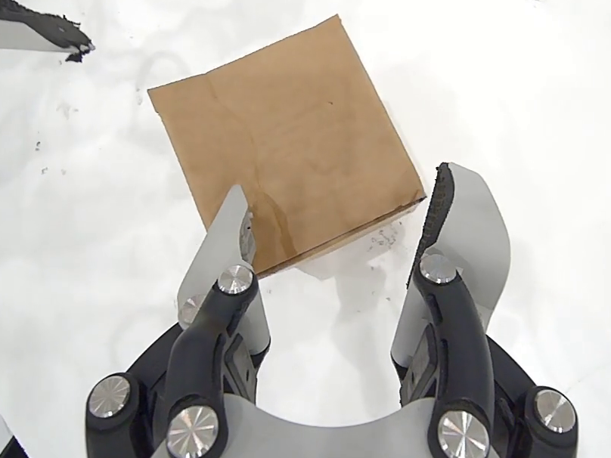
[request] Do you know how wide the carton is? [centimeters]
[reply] 7.4 cm
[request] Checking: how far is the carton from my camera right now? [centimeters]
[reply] 13.0 cm
